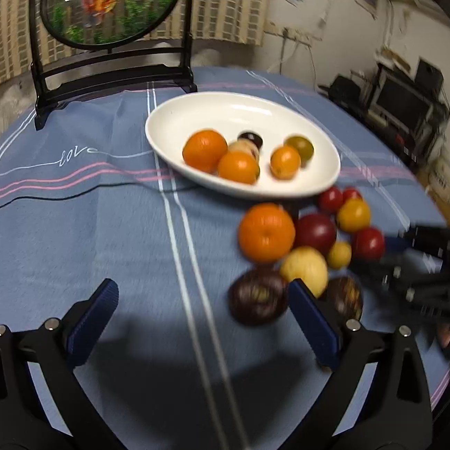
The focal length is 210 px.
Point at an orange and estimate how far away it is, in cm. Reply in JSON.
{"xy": [266, 230], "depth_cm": 14.7}
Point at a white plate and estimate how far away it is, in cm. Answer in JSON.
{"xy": [229, 113], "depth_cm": 31.6}
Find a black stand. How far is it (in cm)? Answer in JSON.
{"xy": [181, 75], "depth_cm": 40.4}
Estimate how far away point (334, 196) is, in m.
0.192
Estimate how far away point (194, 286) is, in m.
0.149
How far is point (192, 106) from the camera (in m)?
0.303
